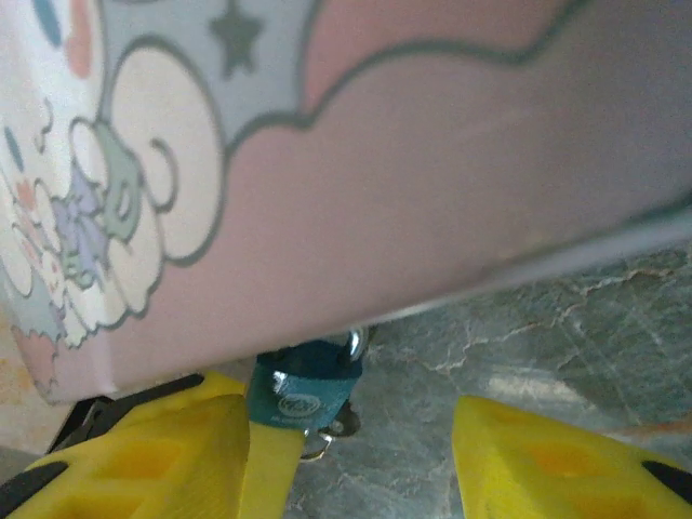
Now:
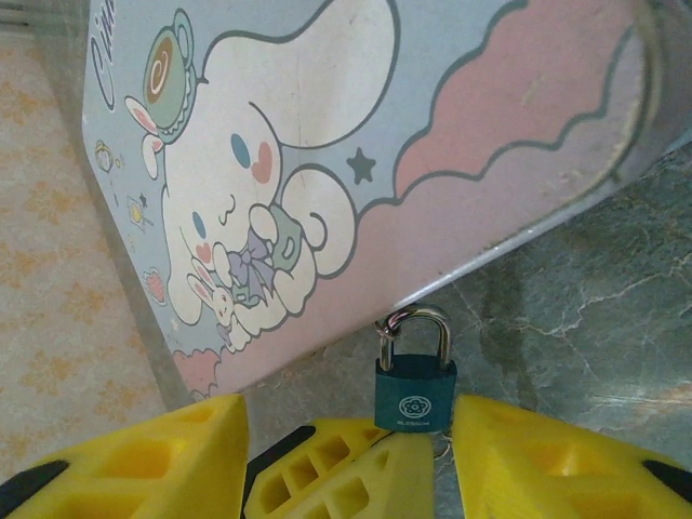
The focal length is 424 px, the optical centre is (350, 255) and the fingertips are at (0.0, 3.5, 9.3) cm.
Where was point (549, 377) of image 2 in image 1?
[433, 413]
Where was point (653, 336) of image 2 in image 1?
[532, 385]
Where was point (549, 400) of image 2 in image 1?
[432, 435]
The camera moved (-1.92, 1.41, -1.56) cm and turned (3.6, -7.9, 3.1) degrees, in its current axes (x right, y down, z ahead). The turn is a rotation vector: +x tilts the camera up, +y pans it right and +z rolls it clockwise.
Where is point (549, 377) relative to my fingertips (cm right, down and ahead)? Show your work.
In image 1: (433, 413)
Lens distortion: small
With the camera's turn undone = (433, 413) rotated by (-3.6, 7.9, -3.1) degrees = (509, 444)
Parallax in y = 444 - 377 = 67 px
Pixels from centre = 444 - 255 = 189 px
Depth = (focal length × move down - pixels from centre × move ahead) / parallax = (424 × 1.41 - 189 × (-1.56)) / 67 = (597.84 - (-294.84)) / 67 = 892.68 / 67 = 13.3 cm
Right of the camera = (x - centre x) × depth / focal length = (549 - 350) × 13.3 / 424 = 6.2 cm
Down from the camera = (y - centre y) × depth / focal length = (377 - 255) × 13.3 / 424 = 3.8 cm
Offset = (right, down, depth) - fingertips = (6.2, 3.8, 13.3) - (0.0, 3.5, 9.3) = (6.2, 0.3, 4.0) cm
Would the fingertips close on that exact spot? no
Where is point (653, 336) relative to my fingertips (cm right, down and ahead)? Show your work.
In image 1: (532, 385)
Lens distortion: small
With the camera's turn undone = (532, 385) rotated by (-3.6, 7.9, -3.1) degrees = (620, 413)
Parallax in y = 413 - 336 = 77 px
Pixels from centre = 413 - 255 = 158 px
Depth = (focal length × move down - pixels from centre × move ahead) / parallax = (424 × 1.41 - 158 × (-1.56)) / 77 = (597.84 - (-246.48)) / 77 = 844.32 / 77 = 11.0 cm
Right of the camera = (x - centre x) × depth / focal length = (653 - 350) × 11.0 / 424 = 7.9 cm
Down from the camera = (y - centre y) × depth / focal length = (336 - 255) × 11.0 / 424 = 2.1 cm
Offset = (right, down, depth) - fingertips = (7.9, 2.1, 11.0) - (0.0, 3.5, 9.3) = (7.9, -1.4, 1.7) cm
Would the fingertips close on that exact spot? no
